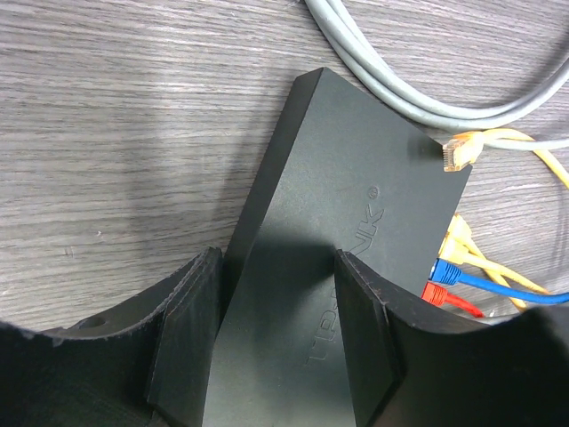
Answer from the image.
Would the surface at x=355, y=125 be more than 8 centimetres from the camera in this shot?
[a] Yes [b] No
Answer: a
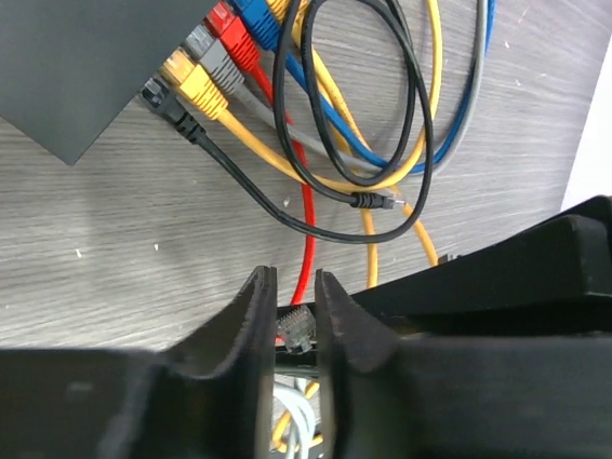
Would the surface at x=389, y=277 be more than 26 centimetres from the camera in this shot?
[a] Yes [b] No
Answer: a
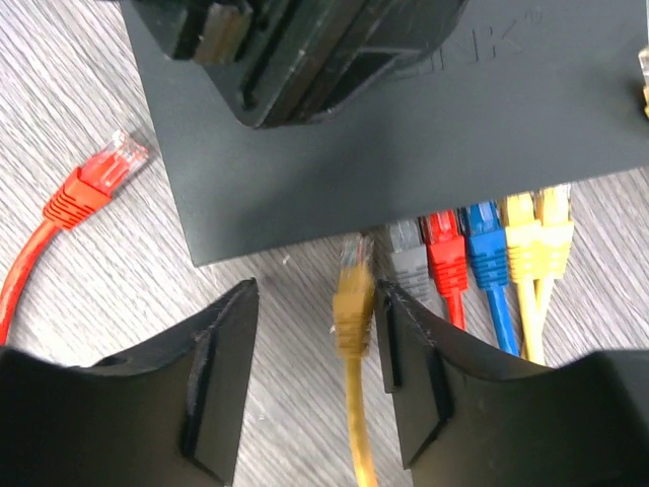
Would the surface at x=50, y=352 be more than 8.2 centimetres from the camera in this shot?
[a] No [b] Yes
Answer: b
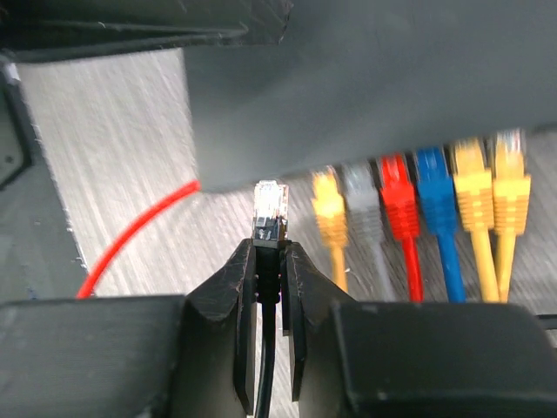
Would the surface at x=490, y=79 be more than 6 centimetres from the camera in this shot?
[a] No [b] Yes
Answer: b
